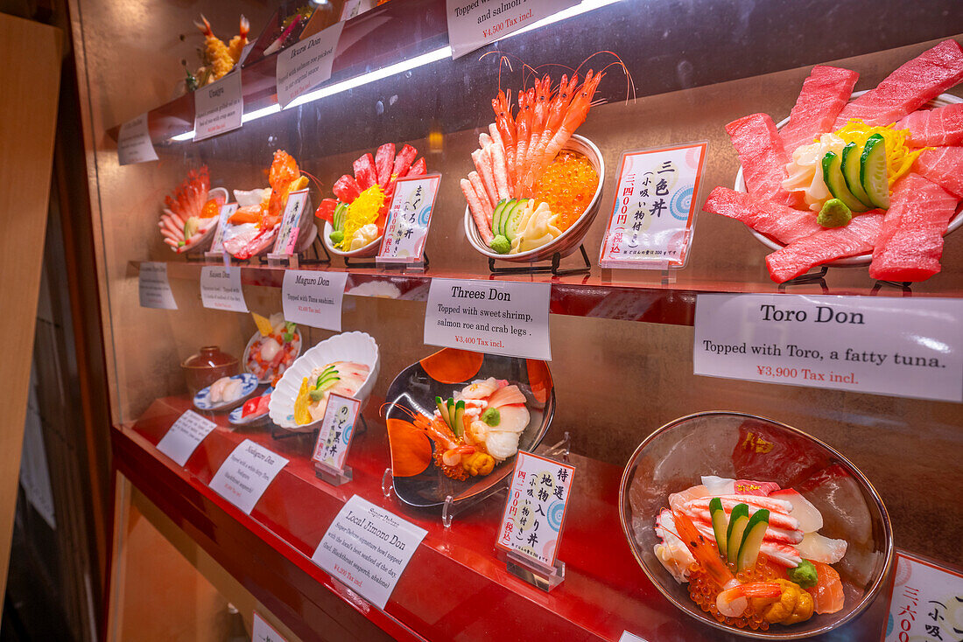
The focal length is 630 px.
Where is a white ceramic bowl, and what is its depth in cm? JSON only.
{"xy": [566, 236], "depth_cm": 67.0}
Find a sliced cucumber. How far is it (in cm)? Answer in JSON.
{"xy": [875, 171], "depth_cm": 50.2}
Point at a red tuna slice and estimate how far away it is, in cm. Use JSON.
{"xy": [762, 214], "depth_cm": 56.1}
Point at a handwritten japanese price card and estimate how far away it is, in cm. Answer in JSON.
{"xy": [654, 208], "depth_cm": 59.8}
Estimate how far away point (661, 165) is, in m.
0.609
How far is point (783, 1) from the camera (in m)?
0.626
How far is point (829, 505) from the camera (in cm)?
58.0
